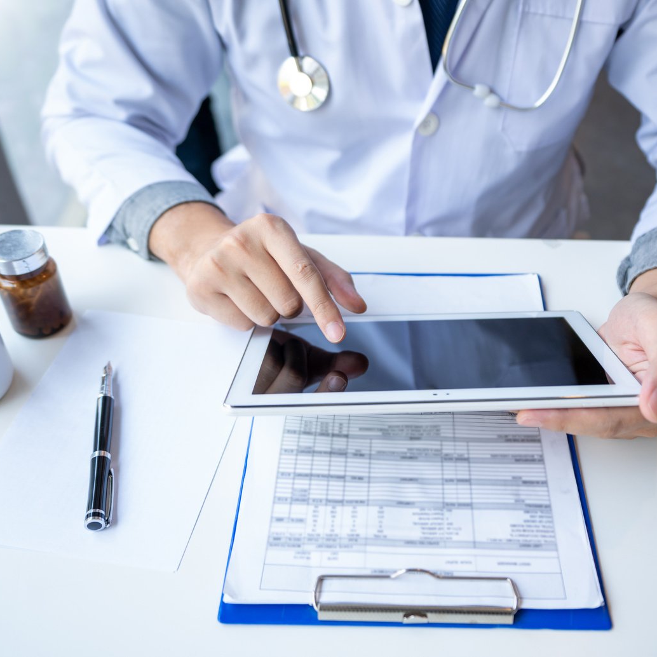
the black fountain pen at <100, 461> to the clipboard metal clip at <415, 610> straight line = 219 mm.
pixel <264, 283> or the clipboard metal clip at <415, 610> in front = The clipboard metal clip at <415, 610>.
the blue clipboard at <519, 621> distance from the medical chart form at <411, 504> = 94 mm.
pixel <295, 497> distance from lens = 494 mm.
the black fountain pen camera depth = 501 mm.
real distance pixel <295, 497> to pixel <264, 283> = 154 mm.
